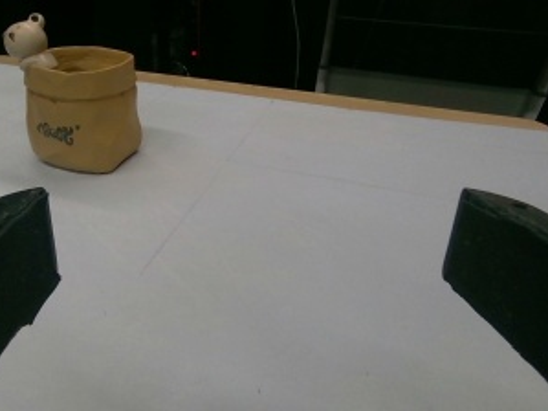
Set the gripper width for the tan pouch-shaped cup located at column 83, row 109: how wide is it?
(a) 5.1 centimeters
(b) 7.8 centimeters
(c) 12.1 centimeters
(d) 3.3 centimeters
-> (b)
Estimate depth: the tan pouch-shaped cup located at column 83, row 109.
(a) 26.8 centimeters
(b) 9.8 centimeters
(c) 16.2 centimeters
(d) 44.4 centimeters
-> (a)
